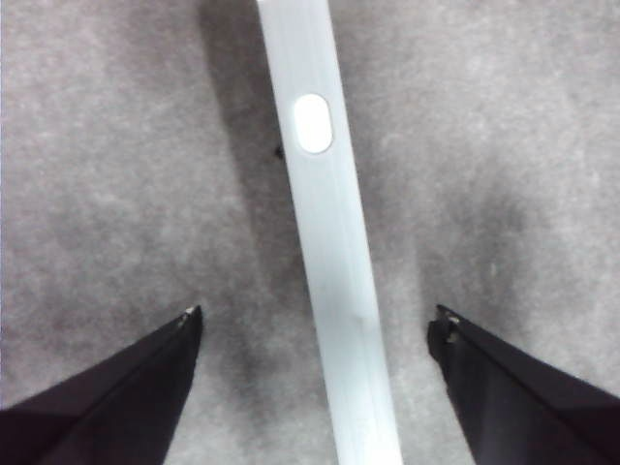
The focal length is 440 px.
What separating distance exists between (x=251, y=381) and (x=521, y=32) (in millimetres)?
146

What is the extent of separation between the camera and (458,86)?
0.147 m

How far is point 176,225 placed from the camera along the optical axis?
139 mm

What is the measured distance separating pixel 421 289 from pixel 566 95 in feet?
0.269

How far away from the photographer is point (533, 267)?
0.475 feet

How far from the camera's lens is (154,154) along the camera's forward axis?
140mm

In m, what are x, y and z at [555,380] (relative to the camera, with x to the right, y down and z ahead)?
(0.047, 0.029, 0.087)

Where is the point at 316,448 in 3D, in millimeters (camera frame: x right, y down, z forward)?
(0, 67, 138)

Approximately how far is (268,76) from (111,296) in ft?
0.282

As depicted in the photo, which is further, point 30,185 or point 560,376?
point 30,185

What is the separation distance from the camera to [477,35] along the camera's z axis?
149mm

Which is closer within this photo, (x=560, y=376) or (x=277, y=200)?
(x=560, y=376)

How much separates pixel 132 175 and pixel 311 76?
64 mm

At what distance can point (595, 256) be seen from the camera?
14.6 centimetres

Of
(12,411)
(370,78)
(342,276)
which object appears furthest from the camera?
(370,78)

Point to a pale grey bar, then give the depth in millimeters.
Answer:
(335, 271), 125 millimeters

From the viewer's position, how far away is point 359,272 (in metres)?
0.125

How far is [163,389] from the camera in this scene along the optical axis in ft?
0.343
